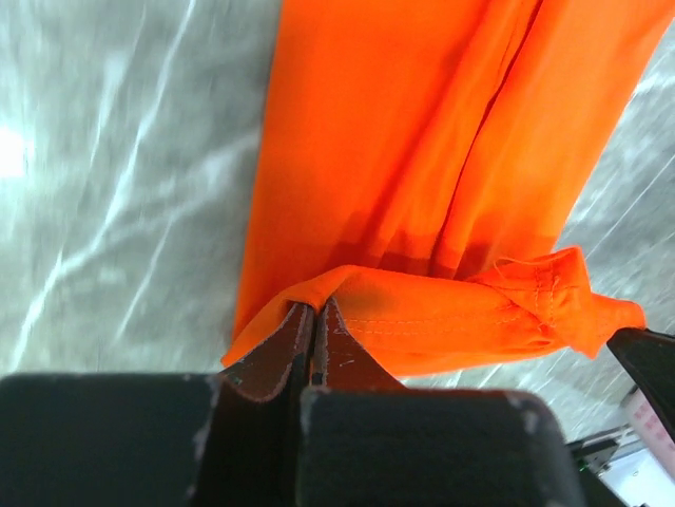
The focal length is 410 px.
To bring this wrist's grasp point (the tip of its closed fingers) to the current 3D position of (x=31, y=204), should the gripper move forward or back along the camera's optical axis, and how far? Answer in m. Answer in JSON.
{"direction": "back", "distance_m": 0.018}

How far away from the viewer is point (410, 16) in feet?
0.494

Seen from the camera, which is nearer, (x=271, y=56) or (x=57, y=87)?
(x=57, y=87)

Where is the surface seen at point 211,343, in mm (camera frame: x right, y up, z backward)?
(-57, -40, -188)

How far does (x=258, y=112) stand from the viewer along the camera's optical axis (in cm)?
14.8

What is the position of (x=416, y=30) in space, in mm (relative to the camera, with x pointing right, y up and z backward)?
(30, 85, -154)

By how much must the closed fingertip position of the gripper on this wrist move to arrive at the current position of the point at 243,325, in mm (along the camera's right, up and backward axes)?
(-36, -13, -36)

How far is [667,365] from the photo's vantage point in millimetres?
200

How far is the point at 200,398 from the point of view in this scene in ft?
0.110

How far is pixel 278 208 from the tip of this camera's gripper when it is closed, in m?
0.044

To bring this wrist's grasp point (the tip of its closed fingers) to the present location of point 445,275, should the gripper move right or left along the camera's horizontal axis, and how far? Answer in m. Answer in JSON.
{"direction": "right", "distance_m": 0.062}

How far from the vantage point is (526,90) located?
0.585 feet

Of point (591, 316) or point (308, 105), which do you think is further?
point (591, 316)

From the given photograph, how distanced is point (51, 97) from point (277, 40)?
0.235 ft

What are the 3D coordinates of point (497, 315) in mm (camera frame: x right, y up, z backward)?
(73, -27, -186)

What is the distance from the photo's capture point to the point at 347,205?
0.578ft

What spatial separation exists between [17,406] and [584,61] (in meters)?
0.234

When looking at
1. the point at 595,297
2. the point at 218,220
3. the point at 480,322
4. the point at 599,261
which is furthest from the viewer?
the point at 599,261

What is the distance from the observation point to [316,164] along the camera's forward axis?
0.163 metres

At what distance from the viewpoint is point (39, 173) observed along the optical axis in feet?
0.420

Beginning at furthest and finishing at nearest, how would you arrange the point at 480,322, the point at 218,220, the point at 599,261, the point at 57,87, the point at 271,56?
the point at 599,261
the point at 480,322
the point at 218,220
the point at 271,56
the point at 57,87

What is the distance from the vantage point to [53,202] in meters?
0.133

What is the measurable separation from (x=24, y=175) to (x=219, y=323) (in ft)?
0.301

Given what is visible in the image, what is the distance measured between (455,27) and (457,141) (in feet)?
0.146

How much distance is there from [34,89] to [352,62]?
101 millimetres

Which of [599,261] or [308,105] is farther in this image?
[599,261]

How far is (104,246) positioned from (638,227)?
34.5 centimetres
